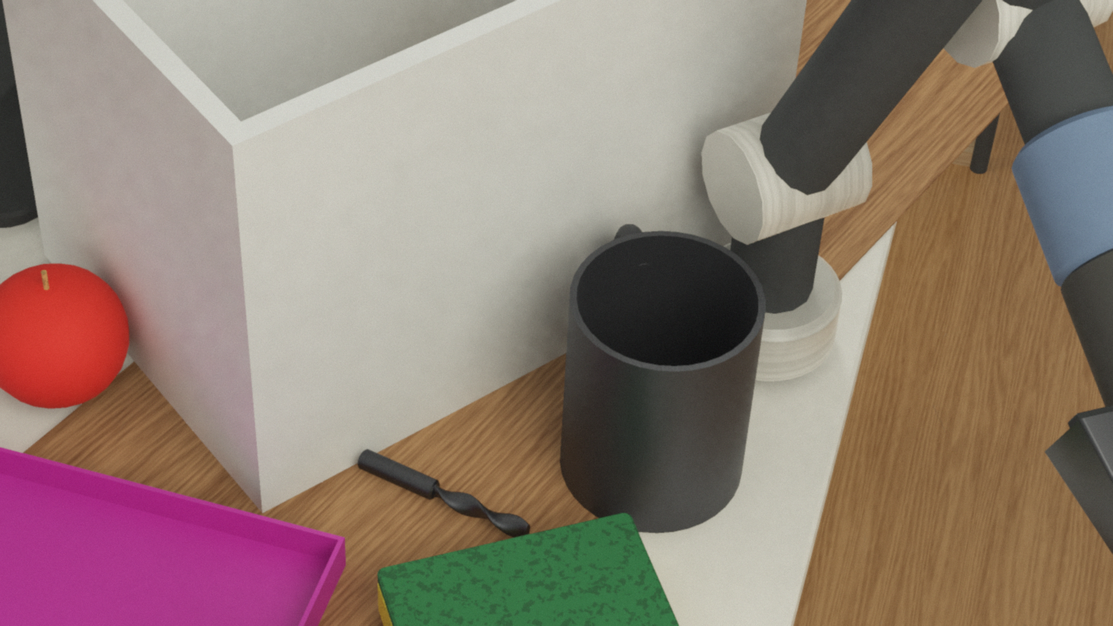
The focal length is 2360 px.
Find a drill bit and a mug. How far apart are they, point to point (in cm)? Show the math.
Drill bit: at (433, 490), depth ~ 105.7 cm
Mug: at (650, 413), depth ~ 99.8 cm
Gap across the image ~ 10.2 cm
Depth gap = 105.7 - 99.8 = 5.9 cm
Distance = sqrt(gap across the image**2 + depth gap**2) = sqrt(10.2**2 + 5.9**2) = 11.8 cm
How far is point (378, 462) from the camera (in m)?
1.07
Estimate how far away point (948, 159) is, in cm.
123.7
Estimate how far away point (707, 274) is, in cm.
104.4
